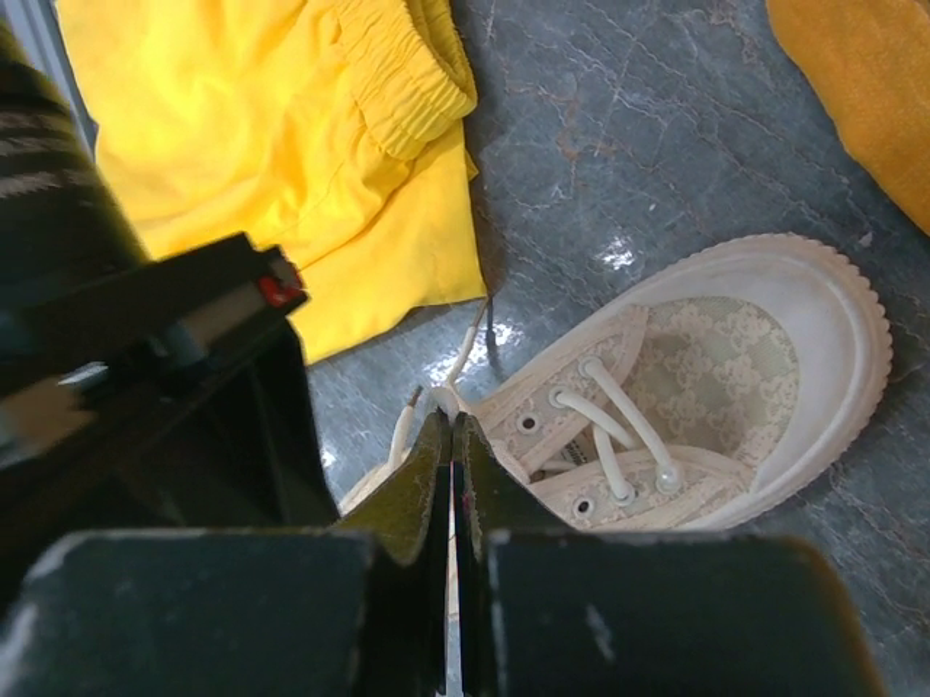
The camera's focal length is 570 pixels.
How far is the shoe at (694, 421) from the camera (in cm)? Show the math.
Real span: about 9.2 cm
Edge pixels: (629, 290), (744, 520)
Apparent span = sqrt((744 - 629)^2 + (520 - 290)^2) = 257 px
Depth = focal length * real span / apparent span = 570 * 9.2 / 257 = 20.4 cm
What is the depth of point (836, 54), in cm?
19.9
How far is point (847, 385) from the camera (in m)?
0.178
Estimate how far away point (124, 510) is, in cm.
9.6
